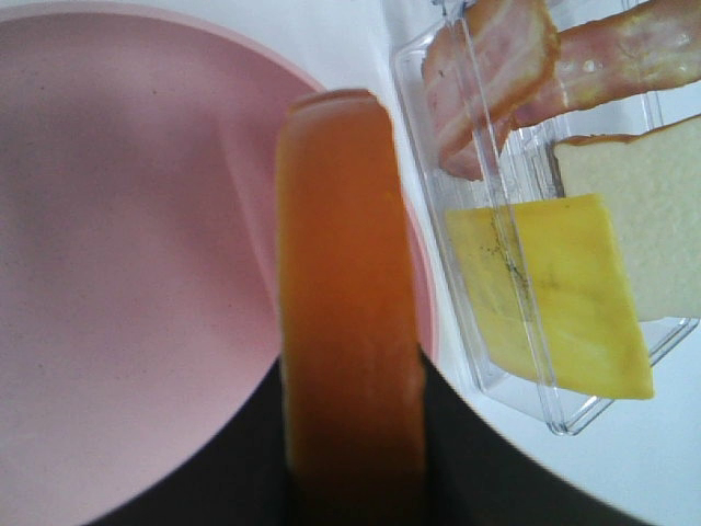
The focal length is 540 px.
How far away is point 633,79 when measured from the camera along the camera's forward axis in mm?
284

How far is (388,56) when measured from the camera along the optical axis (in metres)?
0.25

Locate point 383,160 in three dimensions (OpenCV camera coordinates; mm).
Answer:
(5, -11, 75)

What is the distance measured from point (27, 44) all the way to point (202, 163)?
0.207ft

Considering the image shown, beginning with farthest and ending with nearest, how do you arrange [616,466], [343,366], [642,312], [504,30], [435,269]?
[616,466] > [642,312] > [435,269] > [504,30] > [343,366]

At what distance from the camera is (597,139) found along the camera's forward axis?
29.2 cm

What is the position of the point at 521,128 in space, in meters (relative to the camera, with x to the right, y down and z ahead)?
(0.094, -0.060, 0.293)

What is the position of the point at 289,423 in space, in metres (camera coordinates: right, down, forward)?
(-0.008, 0.024, 0.072)

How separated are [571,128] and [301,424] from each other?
0.30m

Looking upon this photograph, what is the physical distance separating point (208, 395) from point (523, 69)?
0.16 metres

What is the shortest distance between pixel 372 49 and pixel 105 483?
0.20 meters

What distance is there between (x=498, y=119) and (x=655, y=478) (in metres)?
0.29

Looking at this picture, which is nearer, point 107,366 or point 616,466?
point 107,366

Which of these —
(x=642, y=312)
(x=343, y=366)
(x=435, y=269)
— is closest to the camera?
(x=343, y=366)

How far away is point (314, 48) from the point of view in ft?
0.74

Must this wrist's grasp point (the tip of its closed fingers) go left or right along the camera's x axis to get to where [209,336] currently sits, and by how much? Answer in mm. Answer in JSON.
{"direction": "left", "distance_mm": 50}

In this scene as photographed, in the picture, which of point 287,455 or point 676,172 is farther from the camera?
point 676,172

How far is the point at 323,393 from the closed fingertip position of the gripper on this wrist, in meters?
0.05

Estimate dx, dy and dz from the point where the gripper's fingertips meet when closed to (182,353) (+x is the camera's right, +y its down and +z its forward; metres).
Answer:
(-0.058, 0.008, 0.069)

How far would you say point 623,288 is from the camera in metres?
0.20

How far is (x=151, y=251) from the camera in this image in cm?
18.5

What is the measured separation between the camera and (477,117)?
215 millimetres

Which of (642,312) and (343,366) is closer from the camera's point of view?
(343,366)

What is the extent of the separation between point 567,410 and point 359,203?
195mm

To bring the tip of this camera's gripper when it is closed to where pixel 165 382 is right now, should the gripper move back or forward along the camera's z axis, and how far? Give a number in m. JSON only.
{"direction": "forward", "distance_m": 0.066}

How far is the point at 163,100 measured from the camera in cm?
18.5

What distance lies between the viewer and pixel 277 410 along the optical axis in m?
0.09
